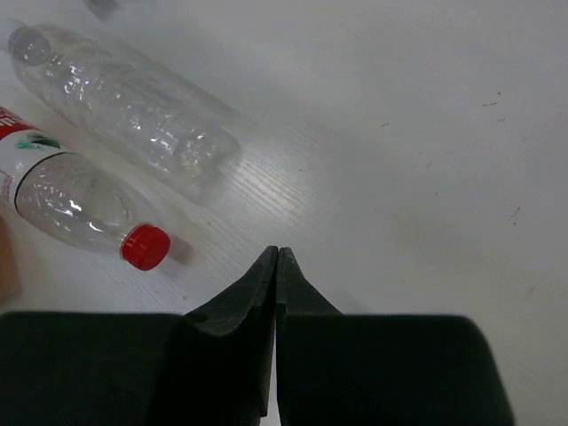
Locate a red-capped bottle and estimate the distance from the camera (cm). (Use 'not visible' if it's out of view.)
=> (84, 214), 25.5 cm
For this image, determine the depth of pixel (51, 382). Tell me briefly.
=> Pixel (51, 382) sits about 3.0 cm away.
